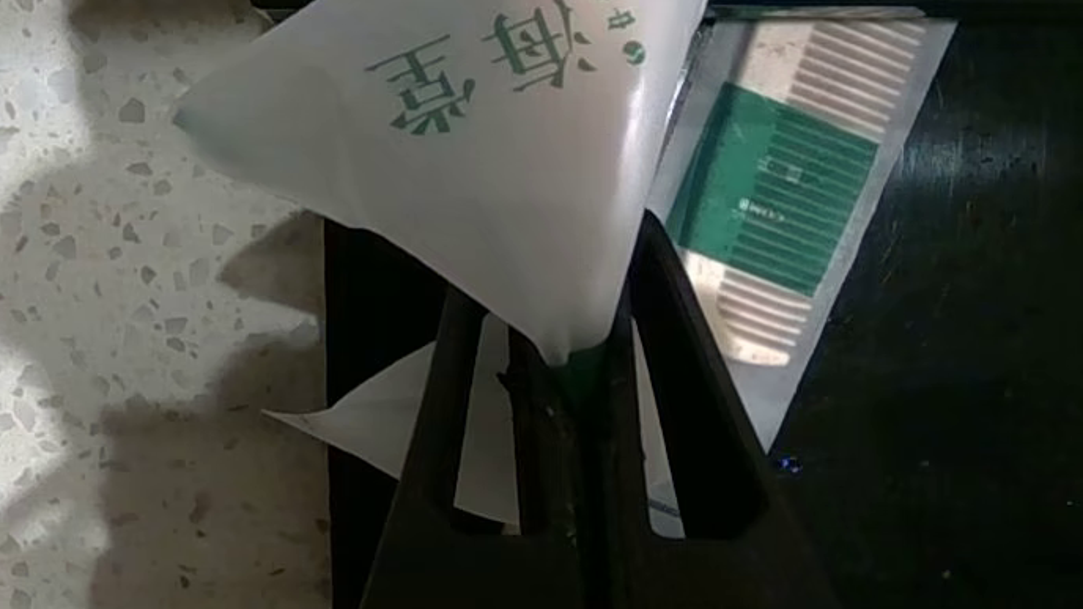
the green label at x=779, y=169 z-depth (mm) ... 174
the thin white packet at x=444, y=106 z-depth (mm) ... 99
width across the green label at x=779, y=169 (mm) ... 28
Euclidean distance the thin white packet at x=444, y=106 to the green label at x=779, y=169 (mm) ... 93
